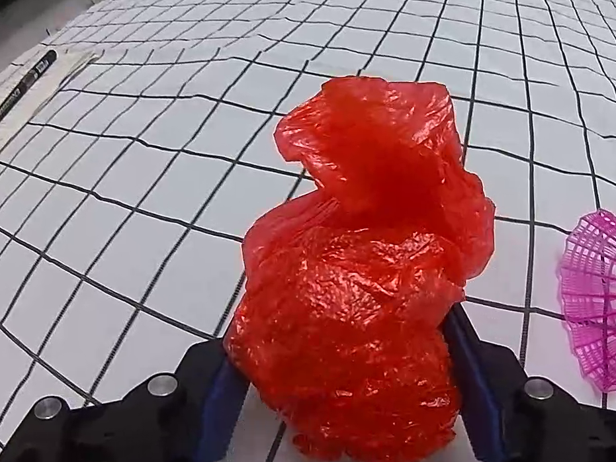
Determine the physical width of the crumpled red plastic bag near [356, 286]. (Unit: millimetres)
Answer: 56mm
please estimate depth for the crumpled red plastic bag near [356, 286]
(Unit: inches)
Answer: 3.3in
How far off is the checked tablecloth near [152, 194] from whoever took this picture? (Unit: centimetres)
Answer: 19.7cm
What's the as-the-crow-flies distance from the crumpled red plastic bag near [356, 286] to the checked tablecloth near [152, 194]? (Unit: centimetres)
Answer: 15.8cm
